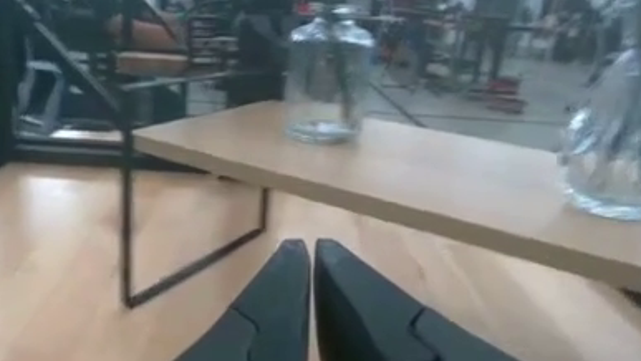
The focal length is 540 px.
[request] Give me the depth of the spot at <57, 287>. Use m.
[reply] 0.429m, roughly.
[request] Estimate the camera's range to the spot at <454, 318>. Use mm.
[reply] 466mm from the camera.
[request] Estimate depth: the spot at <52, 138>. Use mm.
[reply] 758mm.
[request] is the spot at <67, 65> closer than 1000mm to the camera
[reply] Yes
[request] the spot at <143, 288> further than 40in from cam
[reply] No
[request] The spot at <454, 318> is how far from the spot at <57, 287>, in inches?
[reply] Roughly 13.2in.
